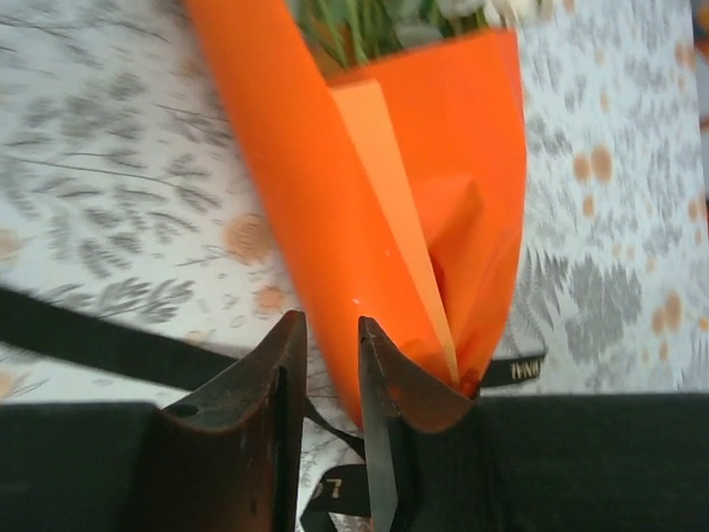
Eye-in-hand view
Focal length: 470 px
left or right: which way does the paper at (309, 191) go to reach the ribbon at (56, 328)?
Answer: left
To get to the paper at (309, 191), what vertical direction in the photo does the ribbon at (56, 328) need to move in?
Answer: up
